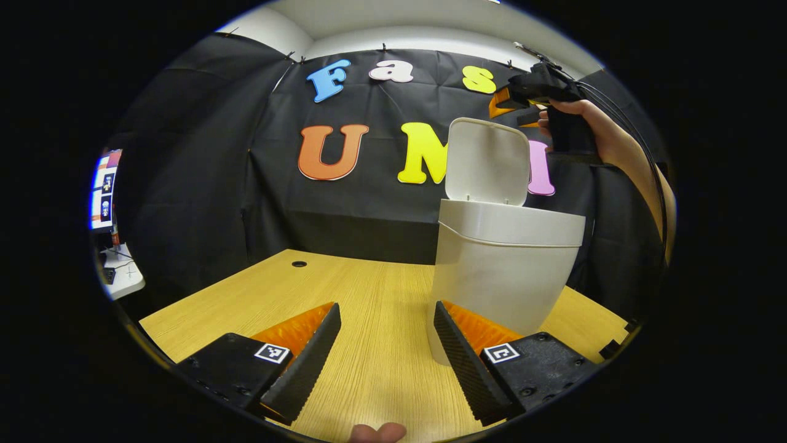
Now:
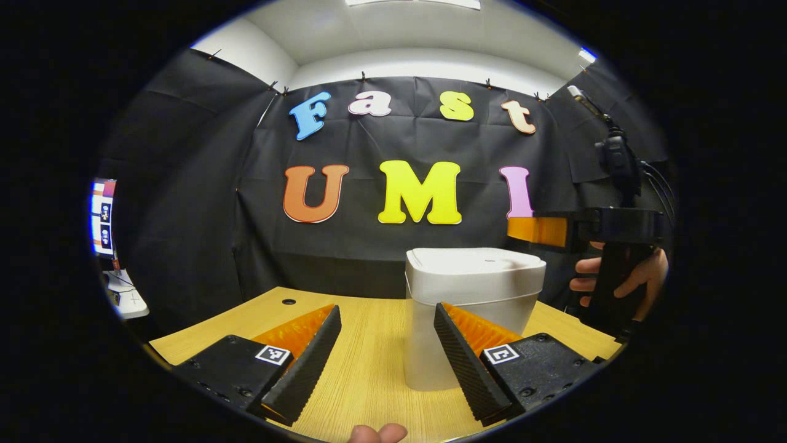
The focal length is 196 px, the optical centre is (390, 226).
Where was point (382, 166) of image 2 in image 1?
[404, 127]
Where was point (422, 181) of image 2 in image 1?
[444, 143]
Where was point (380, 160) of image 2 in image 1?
[401, 121]
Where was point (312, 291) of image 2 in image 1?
[324, 253]
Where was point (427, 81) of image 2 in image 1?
[449, 55]
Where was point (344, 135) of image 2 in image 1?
[364, 98]
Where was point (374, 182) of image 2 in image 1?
[395, 142]
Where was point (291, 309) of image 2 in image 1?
[300, 272]
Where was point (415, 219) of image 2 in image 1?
[436, 180]
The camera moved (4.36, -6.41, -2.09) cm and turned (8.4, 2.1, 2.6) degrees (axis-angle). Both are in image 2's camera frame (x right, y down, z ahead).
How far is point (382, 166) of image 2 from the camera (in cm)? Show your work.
In image 1: (404, 127)
Lens distortion: too large to triangulate
Depth ≈ 77.9 cm
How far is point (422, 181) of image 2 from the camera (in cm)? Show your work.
In image 1: (444, 143)
Lens distortion: too large to triangulate
Depth ≈ 77.7 cm
